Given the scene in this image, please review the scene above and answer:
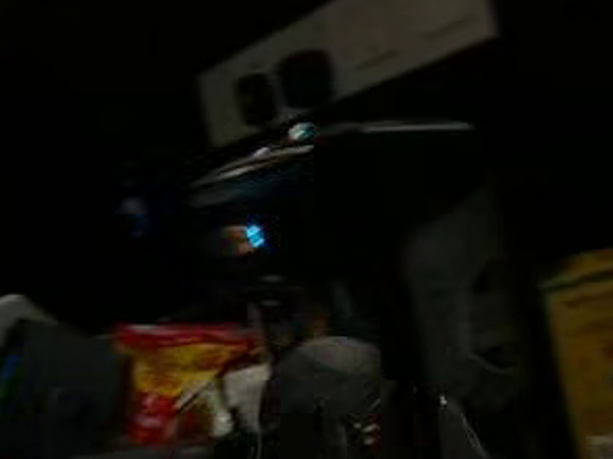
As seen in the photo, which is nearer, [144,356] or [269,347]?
[269,347]

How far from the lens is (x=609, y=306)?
487 mm

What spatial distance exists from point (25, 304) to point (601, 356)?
0.737 metres

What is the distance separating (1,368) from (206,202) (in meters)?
0.502

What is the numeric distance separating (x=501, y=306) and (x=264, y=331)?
0.457 feet

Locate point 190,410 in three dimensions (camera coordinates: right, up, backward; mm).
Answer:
(-109, -168, -786)

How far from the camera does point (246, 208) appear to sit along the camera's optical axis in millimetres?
428

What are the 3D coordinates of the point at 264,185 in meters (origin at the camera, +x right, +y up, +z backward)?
(-0.021, 0.022, -0.426)

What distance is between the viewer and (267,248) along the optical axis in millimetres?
428

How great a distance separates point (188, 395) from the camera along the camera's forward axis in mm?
800

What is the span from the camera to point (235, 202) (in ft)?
1.416

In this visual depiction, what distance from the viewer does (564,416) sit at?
0.500 m

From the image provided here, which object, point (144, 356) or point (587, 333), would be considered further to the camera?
point (144, 356)

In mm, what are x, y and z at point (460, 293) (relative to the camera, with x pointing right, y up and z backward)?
(85, -35, -467)

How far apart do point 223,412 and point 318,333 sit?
32.1 cm

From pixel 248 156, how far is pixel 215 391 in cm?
37.5

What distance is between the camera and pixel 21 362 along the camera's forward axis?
0.772 metres

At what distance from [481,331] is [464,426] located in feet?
1.270

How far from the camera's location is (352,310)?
446 mm

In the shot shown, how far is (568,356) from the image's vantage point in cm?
49.5
